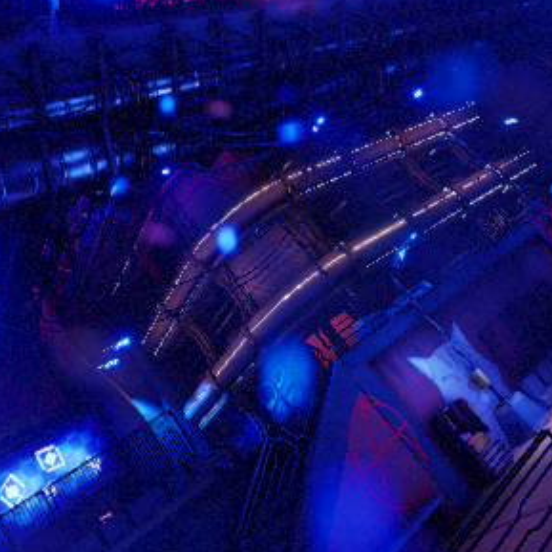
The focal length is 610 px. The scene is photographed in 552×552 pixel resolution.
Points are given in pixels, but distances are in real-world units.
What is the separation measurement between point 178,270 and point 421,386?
15.6 meters

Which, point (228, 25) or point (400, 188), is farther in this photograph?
point (400, 188)

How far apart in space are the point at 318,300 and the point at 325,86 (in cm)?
1211

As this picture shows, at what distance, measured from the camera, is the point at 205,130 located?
1415 centimetres

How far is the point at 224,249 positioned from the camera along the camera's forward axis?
96.6 feet

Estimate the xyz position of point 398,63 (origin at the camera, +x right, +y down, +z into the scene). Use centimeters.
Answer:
(412, -736, 2071)

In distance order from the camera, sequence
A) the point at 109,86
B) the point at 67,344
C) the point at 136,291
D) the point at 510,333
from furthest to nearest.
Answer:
the point at 136,291, the point at 67,344, the point at 510,333, the point at 109,86

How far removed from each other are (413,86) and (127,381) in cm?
2360

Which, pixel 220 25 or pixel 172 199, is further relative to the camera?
pixel 172 199

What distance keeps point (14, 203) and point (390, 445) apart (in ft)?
38.3

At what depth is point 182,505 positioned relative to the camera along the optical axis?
2106 centimetres

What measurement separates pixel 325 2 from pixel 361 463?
491 inches

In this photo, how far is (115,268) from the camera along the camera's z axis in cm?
3392

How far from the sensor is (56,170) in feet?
40.3

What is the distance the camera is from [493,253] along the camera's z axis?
24.7 metres

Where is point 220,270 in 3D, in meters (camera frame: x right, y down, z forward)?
(-2.88, -0.48, 30.51)

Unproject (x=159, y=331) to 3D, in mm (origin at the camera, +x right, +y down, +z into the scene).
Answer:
(-6818, 2915, 35401)

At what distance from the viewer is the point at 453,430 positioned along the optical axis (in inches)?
716

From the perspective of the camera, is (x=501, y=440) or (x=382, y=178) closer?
(x=501, y=440)

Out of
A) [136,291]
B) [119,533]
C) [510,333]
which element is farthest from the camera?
[136,291]

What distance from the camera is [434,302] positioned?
2167 cm

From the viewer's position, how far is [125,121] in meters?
13.6

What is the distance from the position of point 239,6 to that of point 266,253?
52.0 feet
